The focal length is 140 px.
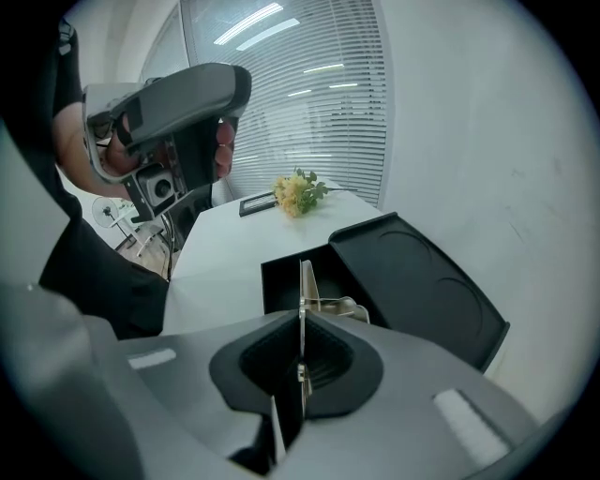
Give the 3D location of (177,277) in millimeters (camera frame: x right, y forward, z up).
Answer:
(-301, 276, -96)

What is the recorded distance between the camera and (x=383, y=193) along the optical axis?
609mm

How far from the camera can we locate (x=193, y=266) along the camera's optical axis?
0.986 ft

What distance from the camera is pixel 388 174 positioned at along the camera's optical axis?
540 millimetres

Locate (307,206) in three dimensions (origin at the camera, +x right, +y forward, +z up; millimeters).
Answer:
(18, 411, 94)

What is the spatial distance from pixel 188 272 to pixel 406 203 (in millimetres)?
810

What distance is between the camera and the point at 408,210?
1.775 ft

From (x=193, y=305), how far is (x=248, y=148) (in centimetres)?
87.0

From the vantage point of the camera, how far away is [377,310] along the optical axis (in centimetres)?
13.2

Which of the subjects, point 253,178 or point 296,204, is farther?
point 253,178

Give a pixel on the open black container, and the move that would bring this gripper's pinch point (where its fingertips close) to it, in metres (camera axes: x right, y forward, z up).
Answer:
[286, 275], offset (-0.018, 0.132, -0.010)

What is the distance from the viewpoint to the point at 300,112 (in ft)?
1.686

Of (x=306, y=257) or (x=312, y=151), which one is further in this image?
(x=312, y=151)

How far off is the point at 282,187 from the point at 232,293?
34.2 cm

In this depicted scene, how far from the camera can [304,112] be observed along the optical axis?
1.656 ft

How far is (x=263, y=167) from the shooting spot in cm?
80.6

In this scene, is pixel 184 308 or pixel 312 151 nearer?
pixel 184 308

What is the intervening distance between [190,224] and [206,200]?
229 mm
